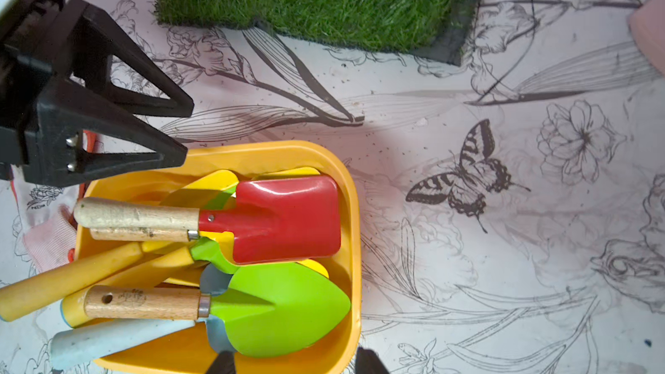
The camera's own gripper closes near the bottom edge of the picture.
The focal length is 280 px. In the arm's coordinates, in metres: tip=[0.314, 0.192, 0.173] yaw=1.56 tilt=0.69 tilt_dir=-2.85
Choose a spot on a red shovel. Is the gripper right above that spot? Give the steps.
Red shovel: pixel (283, 222)
Spot straight below the gripper: (334, 315)
Error right in the image ≈ -0.035 m
Error up in the image ≈ 0.061 m
Image right, in the arm's axes = (cos(yaw), sin(yaw)) = (cos(1.56), sin(1.56)) = (0.011, 1.000)
Image up, in the arm's axes = (-sin(yaw), cos(yaw)) = (-1.000, 0.011)
Move = error right * image right + error up * image up = -0.035 * (0.011, 1.000) + 0.061 * (-1.000, 0.011) = (-0.061, -0.034) m
Target = tip + move = (0.314, 0.192) + (-0.061, -0.034) = (0.253, 0.158) m
Distance to move = sqrt((-0.061)^2 + (-0.034)^2) = 0.070 m
Lined up (within 0.02 m)? 0.070 >= 0.02, so no
